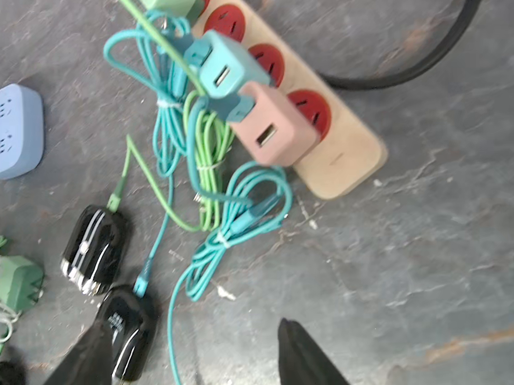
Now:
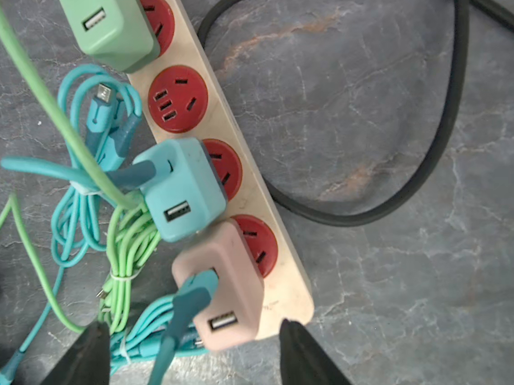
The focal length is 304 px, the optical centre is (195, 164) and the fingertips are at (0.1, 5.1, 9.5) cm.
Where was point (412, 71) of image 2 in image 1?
out of view
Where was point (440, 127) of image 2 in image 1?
out of view
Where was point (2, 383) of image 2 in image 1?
[141, 285]
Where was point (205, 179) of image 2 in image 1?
[242, 50]
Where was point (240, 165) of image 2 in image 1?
[282, 55]
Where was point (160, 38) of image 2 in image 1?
out of view
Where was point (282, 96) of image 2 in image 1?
[318, 2]
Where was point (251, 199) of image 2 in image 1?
[296, 76]
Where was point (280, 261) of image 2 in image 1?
[335, 118]
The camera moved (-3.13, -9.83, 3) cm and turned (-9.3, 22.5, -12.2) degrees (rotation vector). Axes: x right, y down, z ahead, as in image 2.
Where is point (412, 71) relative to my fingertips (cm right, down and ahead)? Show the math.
Match in image 1: out of view, so can't triangulate
Depth by eye ≈ 20.3 cm
Right of the camera ≈ 14.6 cm
Down from the camera ≈ -5.8 cm
Offset = (right, down, depth) − fingertips = (14.6, -5.8, 20.3) − (0.1, 5.1, 9.5) = (14.5, -10.9, 10.8) cm
If I closed now, would that point be between the fingertips? no
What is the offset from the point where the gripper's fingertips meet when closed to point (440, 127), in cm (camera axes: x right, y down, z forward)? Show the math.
Match in image 1: out of view, so can't triangulate
Depth by eye ≈ 17.8 cm
Right of the camera ≈ 14.4 cm
Down from the camera ≈ -2.0 cm
Offset = (right, down, depth) − fingertips = (14.4, -2.0, 17.8) − (0.1, 5.1, 9.5) = (14.3, -7.1, 8.3) cm
If I closed now, would that point be between the fingertips? no
